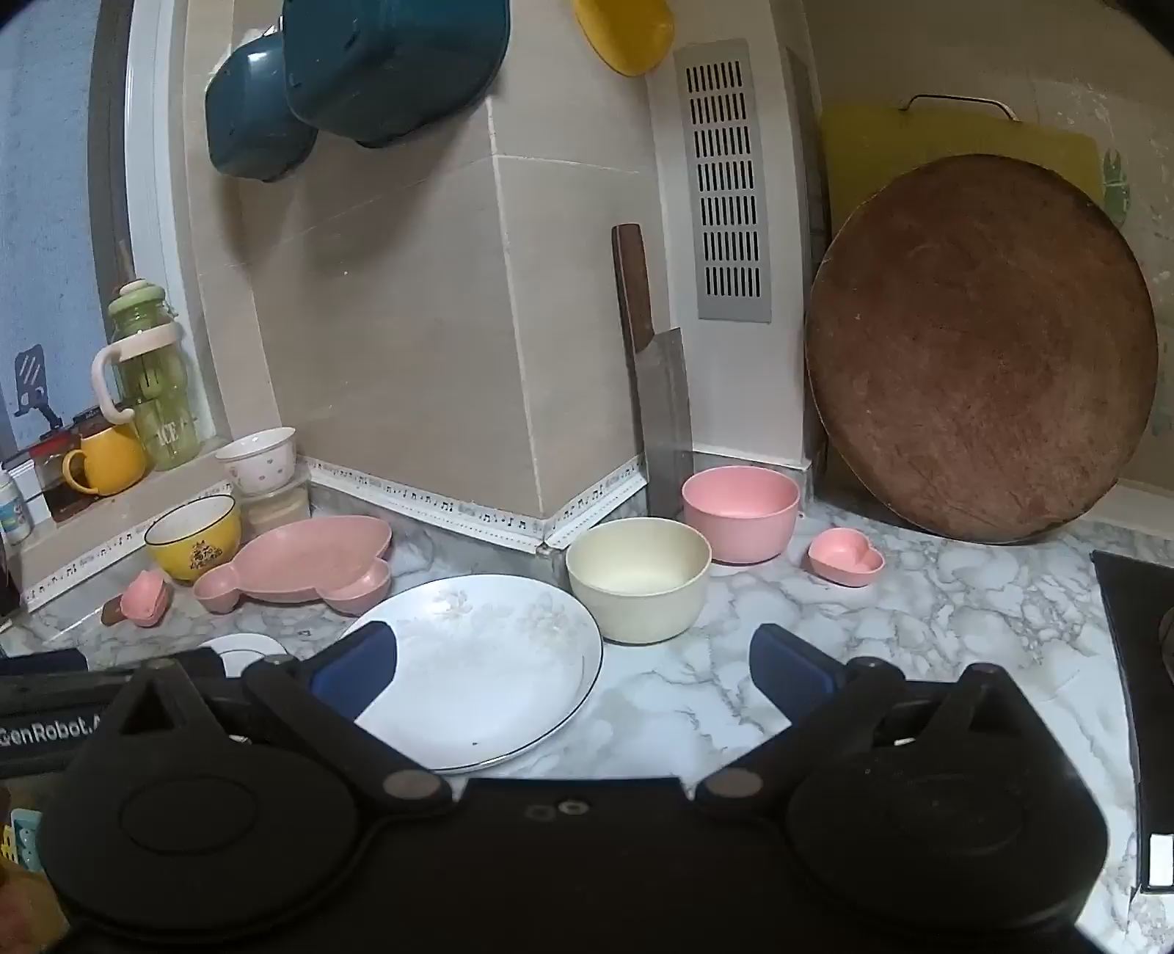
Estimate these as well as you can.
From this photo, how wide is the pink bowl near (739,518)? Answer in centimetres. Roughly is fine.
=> about 10 centimeters
